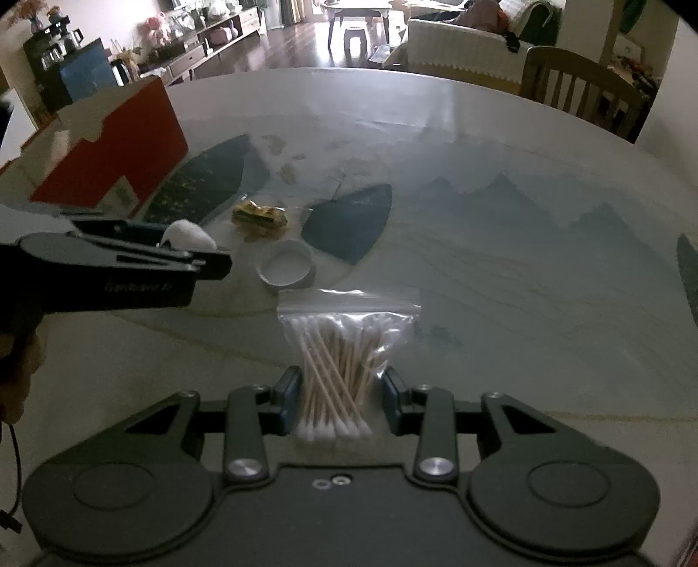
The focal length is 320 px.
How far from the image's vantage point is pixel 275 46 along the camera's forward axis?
247.4cm

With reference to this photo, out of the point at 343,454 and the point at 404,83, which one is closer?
the point at 343,454

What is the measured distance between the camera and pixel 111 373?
199mm

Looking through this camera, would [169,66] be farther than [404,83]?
Yes

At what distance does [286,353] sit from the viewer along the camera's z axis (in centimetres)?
19.8

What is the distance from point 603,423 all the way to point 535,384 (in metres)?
0.063

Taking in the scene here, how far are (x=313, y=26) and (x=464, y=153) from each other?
4.072 metres

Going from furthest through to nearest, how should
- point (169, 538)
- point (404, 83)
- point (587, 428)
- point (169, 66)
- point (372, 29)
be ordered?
point (372, 29), point (169, 66), point (404, 83), point (587, 428), point (169, 538)

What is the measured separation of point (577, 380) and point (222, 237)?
283 mm

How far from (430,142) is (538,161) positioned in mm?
122

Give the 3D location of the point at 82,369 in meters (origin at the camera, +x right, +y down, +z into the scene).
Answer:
(-0.210, 0.053, 0.201)

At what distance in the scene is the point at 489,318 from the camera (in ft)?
0.657

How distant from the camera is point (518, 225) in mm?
238

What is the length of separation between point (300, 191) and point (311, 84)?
24.1 centimetres

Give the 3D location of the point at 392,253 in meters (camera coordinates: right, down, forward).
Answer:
(0.036, -0.036, 0.230)

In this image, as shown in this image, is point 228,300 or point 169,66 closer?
point 228,300

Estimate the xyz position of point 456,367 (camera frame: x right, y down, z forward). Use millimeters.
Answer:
(69, 38, 187)

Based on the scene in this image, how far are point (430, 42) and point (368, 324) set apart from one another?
5.641 ft

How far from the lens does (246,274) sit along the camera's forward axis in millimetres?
227

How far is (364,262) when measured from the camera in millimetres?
228

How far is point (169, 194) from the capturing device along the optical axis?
0.287m

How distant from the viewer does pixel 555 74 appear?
0.638 m

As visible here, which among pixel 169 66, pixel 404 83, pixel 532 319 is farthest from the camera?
pixel 169 66
